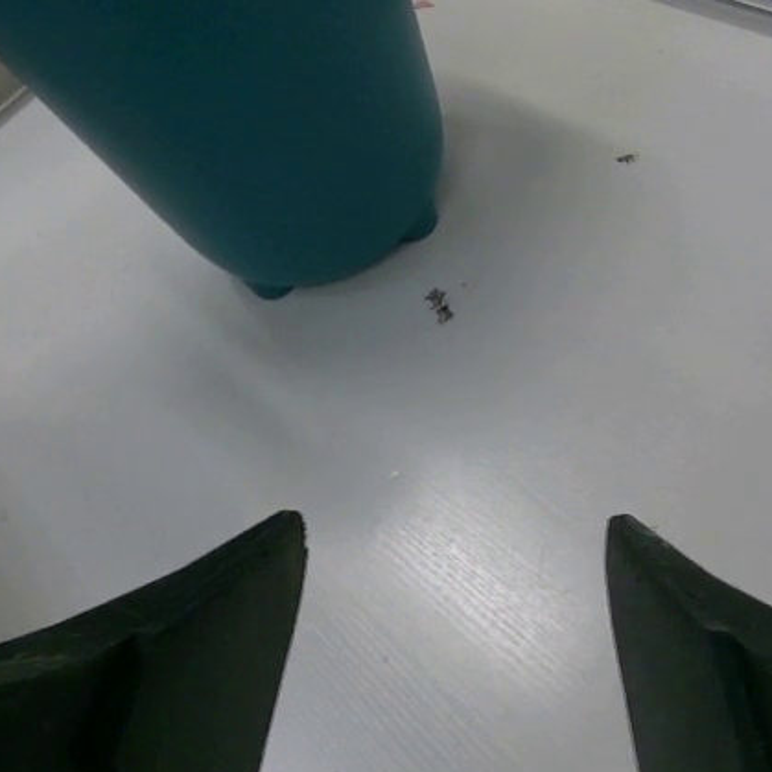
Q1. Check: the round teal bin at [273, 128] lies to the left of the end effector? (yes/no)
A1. Yes

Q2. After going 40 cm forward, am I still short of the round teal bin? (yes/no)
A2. No

